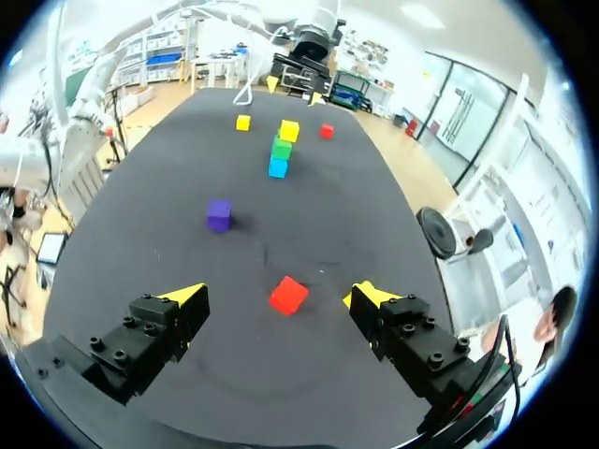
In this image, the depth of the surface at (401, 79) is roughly 3.27 meters.
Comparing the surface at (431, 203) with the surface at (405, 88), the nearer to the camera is the surface at (431, 203).
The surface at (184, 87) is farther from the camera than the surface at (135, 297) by 2.67 meters.
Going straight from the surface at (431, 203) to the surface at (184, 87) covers 4.53 meters.
